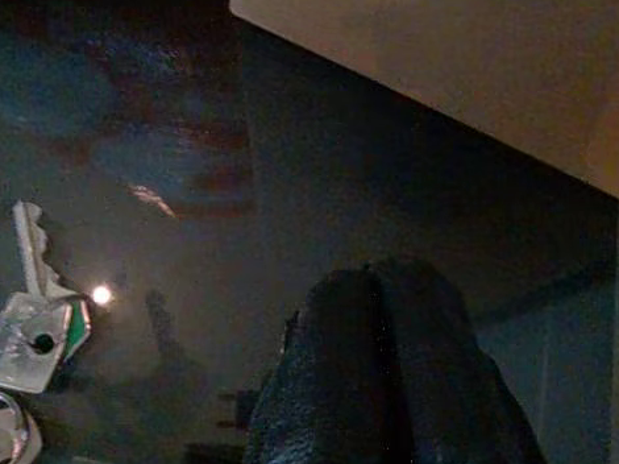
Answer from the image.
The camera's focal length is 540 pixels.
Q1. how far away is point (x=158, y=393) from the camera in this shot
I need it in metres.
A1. 0.151 metres

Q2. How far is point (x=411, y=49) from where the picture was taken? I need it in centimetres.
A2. 15.2 centimetres

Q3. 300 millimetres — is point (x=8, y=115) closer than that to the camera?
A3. yes

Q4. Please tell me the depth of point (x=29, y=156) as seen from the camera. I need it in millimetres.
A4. 167 millimetres

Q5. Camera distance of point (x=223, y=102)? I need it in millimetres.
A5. 179 millimetres

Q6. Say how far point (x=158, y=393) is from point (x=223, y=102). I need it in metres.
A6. 0.094 metres

